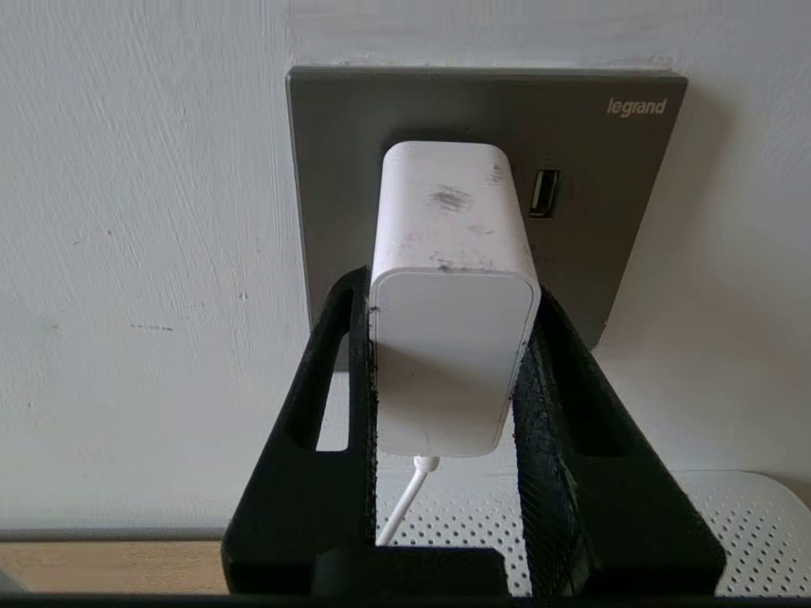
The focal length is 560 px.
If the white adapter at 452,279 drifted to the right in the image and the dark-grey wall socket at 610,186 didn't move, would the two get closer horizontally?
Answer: yes
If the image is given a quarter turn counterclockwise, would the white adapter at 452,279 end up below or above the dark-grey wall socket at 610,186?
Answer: below
